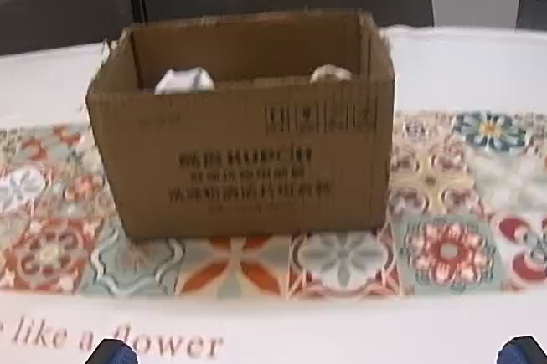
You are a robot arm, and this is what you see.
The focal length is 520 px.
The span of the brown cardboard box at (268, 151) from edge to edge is 23.0 centimetres.
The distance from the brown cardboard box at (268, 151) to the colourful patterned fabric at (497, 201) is 23.8 centimetres.
